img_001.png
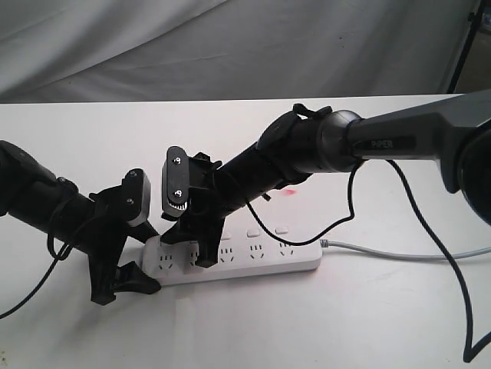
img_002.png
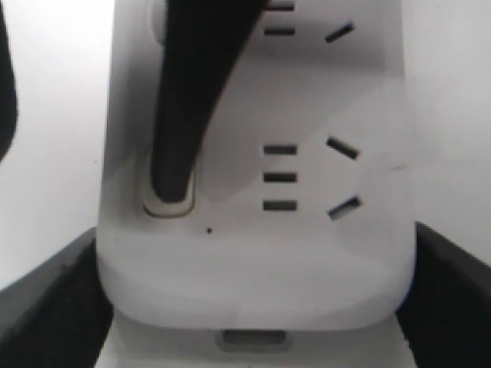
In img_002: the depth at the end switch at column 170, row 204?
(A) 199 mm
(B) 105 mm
(B)

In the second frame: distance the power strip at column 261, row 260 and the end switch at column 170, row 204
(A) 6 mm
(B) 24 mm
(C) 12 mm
(B)

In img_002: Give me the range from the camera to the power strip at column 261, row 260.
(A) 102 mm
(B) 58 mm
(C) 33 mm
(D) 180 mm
(A)

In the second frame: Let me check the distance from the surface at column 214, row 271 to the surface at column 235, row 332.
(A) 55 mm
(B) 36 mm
(B)

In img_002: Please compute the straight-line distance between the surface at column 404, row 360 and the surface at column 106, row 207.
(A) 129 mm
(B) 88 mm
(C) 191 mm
(B)

